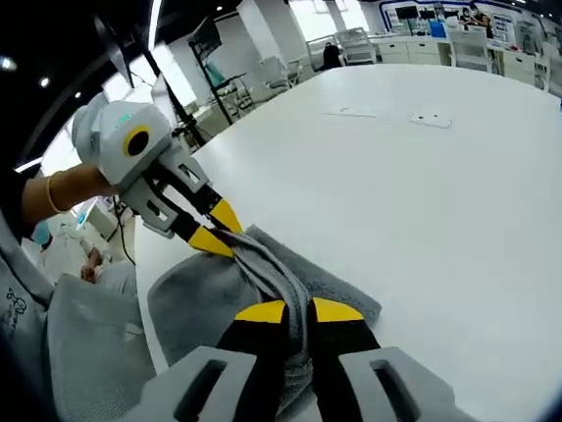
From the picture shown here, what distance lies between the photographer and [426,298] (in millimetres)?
130

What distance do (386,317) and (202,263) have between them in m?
0.183

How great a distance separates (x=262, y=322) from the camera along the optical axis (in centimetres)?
8.4

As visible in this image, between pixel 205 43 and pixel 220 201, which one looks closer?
pixel 220 201

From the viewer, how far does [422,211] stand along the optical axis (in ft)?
0.611

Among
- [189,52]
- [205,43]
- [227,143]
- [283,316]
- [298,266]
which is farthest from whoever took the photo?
[189,52]

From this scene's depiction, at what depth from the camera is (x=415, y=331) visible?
11.7 cm

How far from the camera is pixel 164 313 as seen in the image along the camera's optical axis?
17.7 cm

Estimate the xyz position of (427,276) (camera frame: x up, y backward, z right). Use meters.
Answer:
(-0.058, -0.142, 0.127)

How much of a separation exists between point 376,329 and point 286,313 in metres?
0.092

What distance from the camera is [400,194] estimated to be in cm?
21.4

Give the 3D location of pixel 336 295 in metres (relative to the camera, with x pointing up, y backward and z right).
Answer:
(-0.069, -0.155, 0.045)

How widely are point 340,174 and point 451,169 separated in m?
0.161

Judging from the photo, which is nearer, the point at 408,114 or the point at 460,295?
the point at 460,295

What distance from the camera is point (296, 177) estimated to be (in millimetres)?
326

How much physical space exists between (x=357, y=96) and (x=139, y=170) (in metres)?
0.548

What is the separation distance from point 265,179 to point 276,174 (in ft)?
0.068

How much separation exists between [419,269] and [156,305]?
27.1cm

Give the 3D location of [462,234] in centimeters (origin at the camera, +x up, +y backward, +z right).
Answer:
(-2.4, -14.5, 17.7)

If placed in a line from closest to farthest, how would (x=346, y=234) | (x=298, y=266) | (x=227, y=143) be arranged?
(x=298, y=266)
(x=346, y=234)
(x=227, y=143)

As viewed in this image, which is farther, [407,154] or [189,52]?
[189,52]

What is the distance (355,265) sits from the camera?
185 mm

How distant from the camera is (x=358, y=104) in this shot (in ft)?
1.449
